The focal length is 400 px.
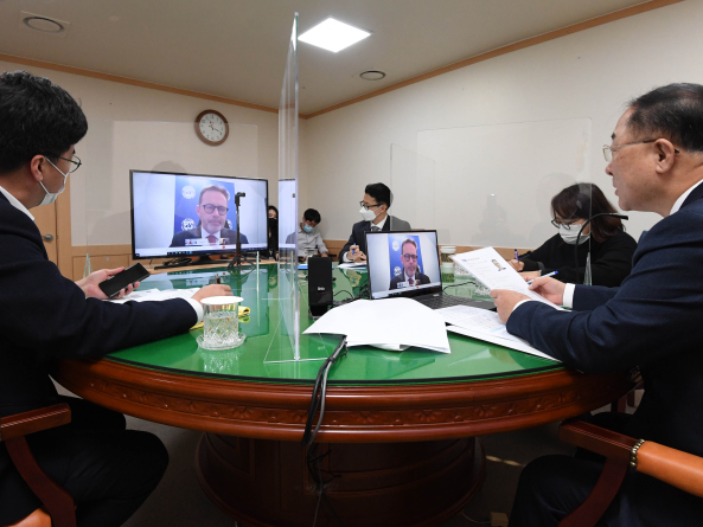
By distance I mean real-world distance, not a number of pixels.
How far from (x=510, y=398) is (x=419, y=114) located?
4402 millimetres

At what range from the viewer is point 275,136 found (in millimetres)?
5909

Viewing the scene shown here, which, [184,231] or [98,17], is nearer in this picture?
[184,231]

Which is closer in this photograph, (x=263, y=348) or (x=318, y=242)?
(x=263, y=348)

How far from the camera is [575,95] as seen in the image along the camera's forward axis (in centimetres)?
338

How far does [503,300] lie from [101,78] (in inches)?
200

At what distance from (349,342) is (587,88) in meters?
3.50

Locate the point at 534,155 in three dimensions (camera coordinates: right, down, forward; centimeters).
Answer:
(106, -63, 234)

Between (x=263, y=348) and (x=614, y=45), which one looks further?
(x=614, y=45)

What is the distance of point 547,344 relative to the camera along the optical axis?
2.74 ft

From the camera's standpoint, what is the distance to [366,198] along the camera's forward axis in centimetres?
340

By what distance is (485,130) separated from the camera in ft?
8.71

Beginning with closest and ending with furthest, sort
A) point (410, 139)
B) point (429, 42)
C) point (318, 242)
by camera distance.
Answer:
point (429, 42), point (410, 139), point (318, 242)

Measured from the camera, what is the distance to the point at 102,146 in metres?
2.39

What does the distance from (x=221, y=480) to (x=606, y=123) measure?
357cm

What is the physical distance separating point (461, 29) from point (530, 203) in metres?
2.10

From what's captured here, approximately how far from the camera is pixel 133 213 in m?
2.15

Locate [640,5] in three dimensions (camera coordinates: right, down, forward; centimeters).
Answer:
(215, -192, 302)

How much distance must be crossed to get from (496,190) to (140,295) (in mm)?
2082

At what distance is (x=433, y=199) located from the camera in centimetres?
345

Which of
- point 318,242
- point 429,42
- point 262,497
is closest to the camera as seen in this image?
point 262,497

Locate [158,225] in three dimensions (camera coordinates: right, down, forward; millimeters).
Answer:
(-1060, -208, 2165)

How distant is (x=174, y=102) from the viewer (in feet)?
16.3
